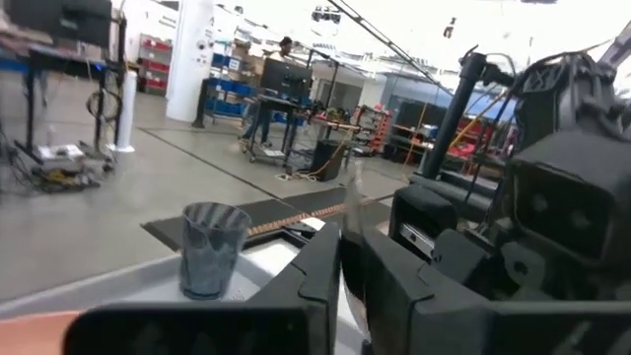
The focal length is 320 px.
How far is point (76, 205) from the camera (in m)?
2.246
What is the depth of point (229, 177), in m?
3.644
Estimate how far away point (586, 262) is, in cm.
14.5
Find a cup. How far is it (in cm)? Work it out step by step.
Position in the image: (202, 272)
Endpoints: (182, 249), (239, 253)
Apparent size = √((239 − 182)² + (253 − 249)²) = 57 px
Actual size ≈ 7.2 cm
Distance = focal length × actual size / apparent size = 320 × 7.2 / 57 = 40.4 cm
